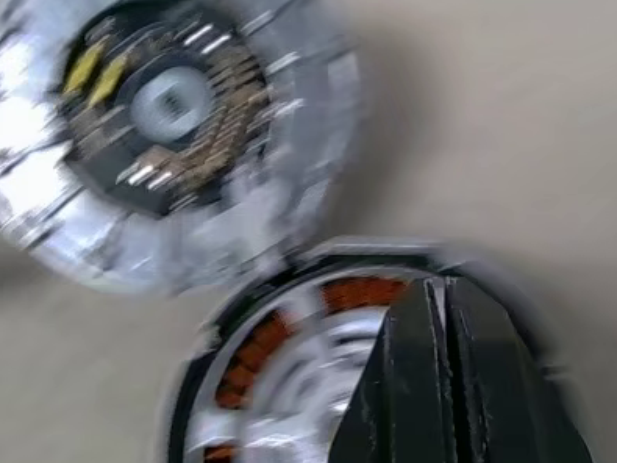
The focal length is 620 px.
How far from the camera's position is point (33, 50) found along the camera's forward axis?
15.0 cm

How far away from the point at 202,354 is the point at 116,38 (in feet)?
0.251

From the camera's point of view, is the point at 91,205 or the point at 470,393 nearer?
the point at 470,393

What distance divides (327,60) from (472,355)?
9.1 centimetres

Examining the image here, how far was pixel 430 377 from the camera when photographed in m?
0.072

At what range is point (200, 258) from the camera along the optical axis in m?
0.146

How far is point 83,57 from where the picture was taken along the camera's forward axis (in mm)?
150

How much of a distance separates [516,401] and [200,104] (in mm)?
106

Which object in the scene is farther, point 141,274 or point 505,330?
point 141,274

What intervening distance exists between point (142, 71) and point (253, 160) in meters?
0.034

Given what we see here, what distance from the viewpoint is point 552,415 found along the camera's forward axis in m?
0.067

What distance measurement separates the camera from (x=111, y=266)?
149mm

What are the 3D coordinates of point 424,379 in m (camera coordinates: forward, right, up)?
(0.072, 0.014, -0.017)

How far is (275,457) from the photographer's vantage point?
0.441 feet

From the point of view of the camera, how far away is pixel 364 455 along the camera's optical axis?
0.066m

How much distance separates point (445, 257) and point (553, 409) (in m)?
0.071

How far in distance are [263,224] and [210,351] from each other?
0.030m

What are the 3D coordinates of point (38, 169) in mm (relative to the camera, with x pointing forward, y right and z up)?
(150, -63, 15)

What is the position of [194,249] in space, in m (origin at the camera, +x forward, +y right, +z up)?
(0.147, -0.026, -0.004)

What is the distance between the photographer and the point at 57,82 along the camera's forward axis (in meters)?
0.150

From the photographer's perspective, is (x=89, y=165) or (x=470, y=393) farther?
(x=89, y=165)
